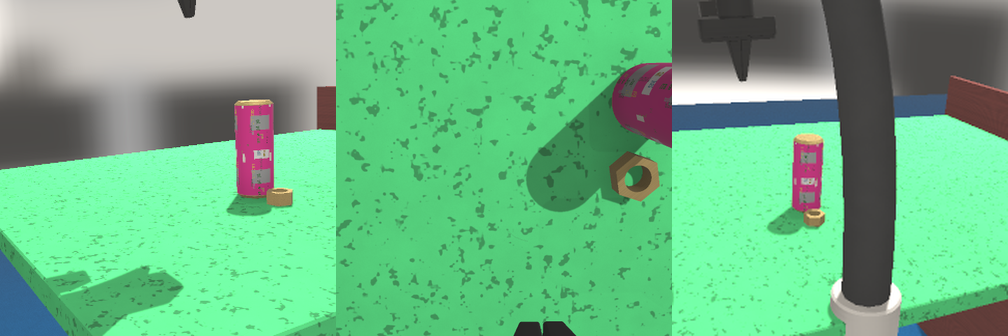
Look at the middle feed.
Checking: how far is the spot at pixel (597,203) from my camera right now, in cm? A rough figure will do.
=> 35
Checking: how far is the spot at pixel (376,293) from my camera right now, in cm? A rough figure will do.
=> 35
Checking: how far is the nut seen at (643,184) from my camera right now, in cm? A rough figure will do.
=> 34
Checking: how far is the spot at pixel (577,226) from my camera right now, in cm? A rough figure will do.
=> 35
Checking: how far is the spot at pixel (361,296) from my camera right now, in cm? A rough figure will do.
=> 35
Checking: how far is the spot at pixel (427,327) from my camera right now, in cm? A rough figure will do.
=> 36
